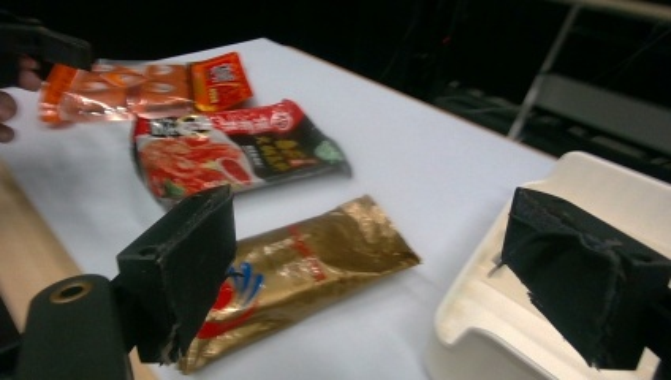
I'd like to know which is nearer the camera: the gold packet at 301,268 or the spot at pixel 265,56.
=> The gold packet at 301,268.
Need the closer of the spot at pixel 375,75 and the spot at pixel 581,184 to the camera.
=> The spot at pixel 581,184.
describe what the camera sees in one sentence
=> A gripper's two black jaws are over a white table with a gold packet, a black and red food packet, an orange packet and a cream-colored plastic container on the right.
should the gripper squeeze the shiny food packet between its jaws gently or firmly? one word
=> Gently
Depth to the tray at 505,315, please. Report lengths in centimeters.
=> 27.1 centimeters.
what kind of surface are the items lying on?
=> They're on a flat white tabletop.
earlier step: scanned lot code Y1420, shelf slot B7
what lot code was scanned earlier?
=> Lot code Y1420
the spot at pixel 78,108 further from lens than the spot at pixel 496,293
Return a boolean.
=> True
